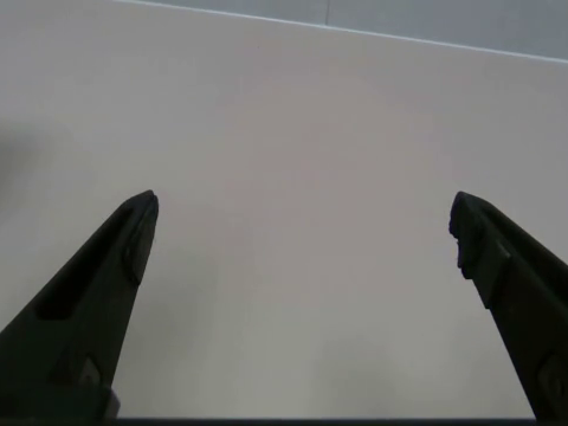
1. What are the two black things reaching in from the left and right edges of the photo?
Most likely the gripper's fingers
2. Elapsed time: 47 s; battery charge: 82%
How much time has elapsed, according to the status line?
47 s
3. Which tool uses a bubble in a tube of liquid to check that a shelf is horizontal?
A spirit level
4. What is the depth value of the counter at column 305, row 107 in centimeters? No need to be exact.
45 cm.
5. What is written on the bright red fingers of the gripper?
The gripper's fingers are black, not red, and no writing can be seen on them.
6. is the camera less than 80 cm away from the point at column 263, row 269
Write 1 for yes and 0 for no.
1
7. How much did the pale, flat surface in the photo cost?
The photo doesn't show a price, so I can't tell what it cost.
